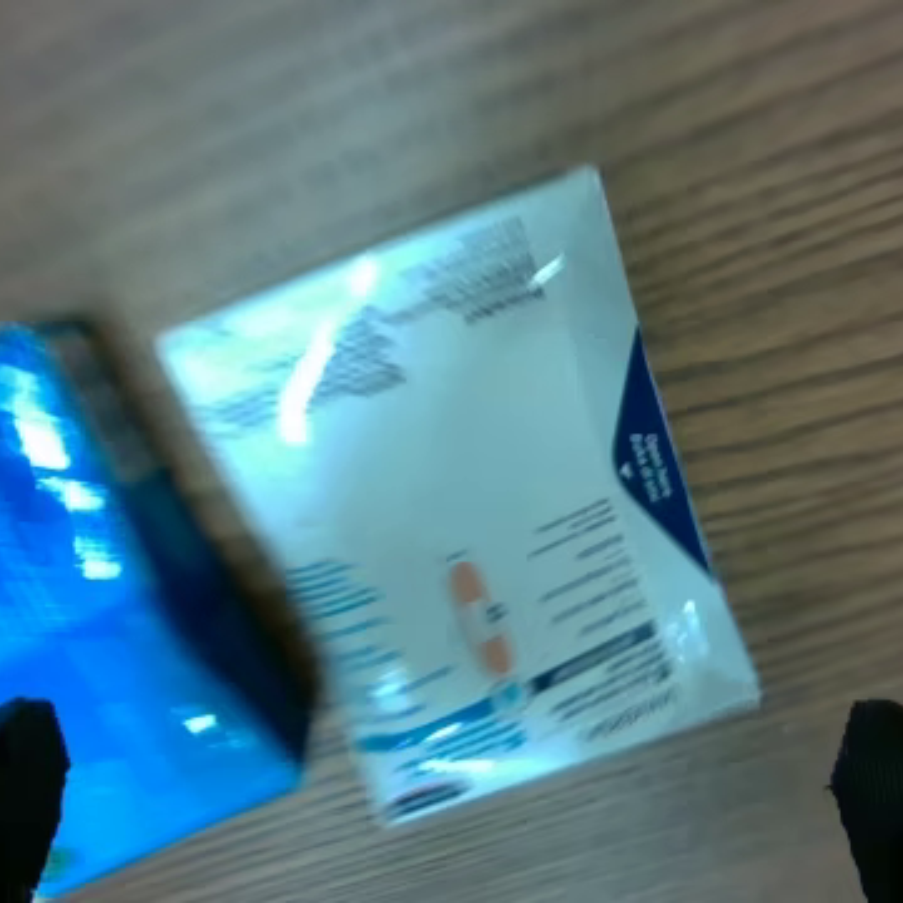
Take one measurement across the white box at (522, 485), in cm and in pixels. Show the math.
True size ≈ 7.5 cm
Endpoints: (279, 565), (667, 438)
Size in pixels = sqrt((667 - 279)^2 + (565 - 438)^2) = 408 px
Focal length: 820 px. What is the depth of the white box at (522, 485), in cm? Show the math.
Depth = focal length * true size / size in pixels = 820 * 7.5 / 408 = 15.1 cm
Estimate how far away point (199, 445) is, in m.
0.186
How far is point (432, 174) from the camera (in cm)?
17.2
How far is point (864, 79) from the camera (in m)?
0.169
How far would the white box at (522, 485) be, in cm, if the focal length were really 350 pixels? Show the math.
Depth = focal length * true size / size in pixels = 350 * 7.5 / 408 = 6.4 cm
